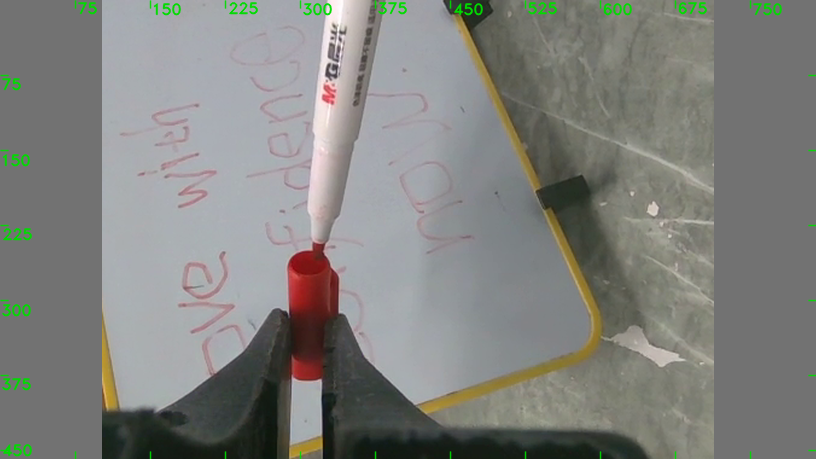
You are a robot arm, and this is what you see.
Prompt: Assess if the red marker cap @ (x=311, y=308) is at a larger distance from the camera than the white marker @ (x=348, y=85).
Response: yep

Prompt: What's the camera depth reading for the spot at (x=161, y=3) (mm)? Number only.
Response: 344

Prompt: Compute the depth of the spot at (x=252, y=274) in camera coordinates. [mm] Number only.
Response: 288

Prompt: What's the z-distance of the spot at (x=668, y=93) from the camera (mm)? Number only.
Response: 331

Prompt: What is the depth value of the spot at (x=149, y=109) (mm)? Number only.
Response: 314

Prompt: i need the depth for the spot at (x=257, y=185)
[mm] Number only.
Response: 309

